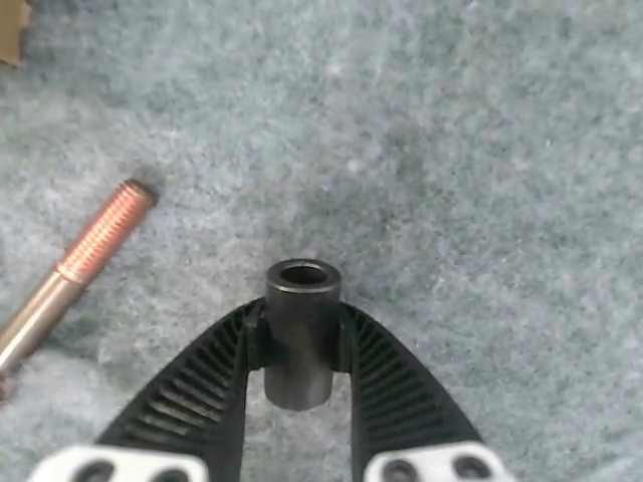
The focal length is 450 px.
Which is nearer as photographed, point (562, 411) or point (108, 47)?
point (108, 47)

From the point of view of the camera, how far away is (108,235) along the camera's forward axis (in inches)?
4.74

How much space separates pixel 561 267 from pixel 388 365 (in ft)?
0.210

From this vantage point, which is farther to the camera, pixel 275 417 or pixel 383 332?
pixel 275 417

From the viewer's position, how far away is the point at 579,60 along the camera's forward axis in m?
0.118

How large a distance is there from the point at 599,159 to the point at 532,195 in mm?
20

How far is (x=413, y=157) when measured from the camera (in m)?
0.123

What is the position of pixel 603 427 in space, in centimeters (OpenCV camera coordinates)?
(8.6, 5.9, 14.3)

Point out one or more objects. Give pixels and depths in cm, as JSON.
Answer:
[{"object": "sleeve", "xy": [299, 346], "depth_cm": 11.2}]

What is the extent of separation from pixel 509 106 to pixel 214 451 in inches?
4.23

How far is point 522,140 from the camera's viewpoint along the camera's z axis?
12.2 centimetres

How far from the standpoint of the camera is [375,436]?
8.5 centimetres

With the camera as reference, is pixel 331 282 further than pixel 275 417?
No

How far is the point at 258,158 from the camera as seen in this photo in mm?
123

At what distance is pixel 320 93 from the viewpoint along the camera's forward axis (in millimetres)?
119

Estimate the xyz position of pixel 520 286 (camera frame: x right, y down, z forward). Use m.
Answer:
(0.055, 0.013, 0.132)

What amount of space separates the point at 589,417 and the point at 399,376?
0.273ft

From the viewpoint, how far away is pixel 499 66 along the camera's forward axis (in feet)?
0.387
